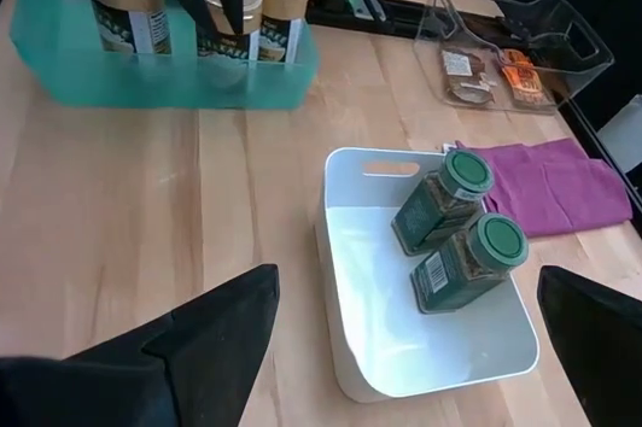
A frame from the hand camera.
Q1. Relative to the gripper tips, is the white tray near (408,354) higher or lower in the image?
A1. lower

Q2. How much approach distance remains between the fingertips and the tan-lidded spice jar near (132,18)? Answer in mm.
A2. 273 mm

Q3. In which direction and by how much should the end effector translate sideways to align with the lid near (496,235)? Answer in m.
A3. 0.080 m to the right

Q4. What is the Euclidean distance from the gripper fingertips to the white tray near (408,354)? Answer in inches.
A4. 9.5 in

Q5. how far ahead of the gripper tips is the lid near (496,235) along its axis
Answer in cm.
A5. 16.4 cm

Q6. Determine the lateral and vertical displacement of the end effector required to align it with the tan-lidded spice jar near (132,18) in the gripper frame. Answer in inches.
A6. 8.5 in to the left; 3.7 in up

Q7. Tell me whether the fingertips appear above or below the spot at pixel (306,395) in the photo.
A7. above

